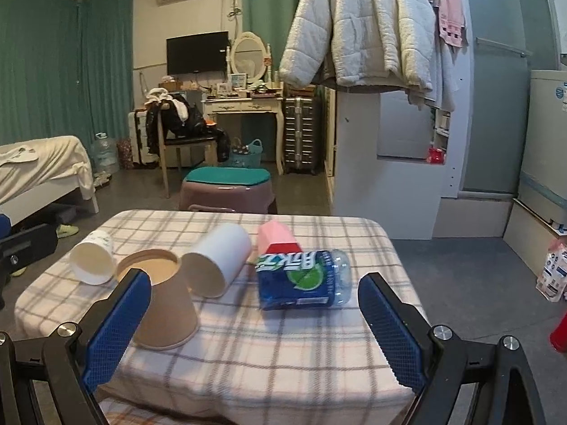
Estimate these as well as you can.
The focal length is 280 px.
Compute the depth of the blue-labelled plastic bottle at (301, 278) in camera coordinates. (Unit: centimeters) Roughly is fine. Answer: 30 centimeters.
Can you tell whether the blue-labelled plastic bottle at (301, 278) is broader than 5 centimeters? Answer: Yep.
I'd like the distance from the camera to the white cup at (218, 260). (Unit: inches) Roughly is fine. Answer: 13 inches.
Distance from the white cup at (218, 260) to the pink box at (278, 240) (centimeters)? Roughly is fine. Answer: 9 centimeters.
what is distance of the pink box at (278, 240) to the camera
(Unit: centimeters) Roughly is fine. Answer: 37 centimeters.
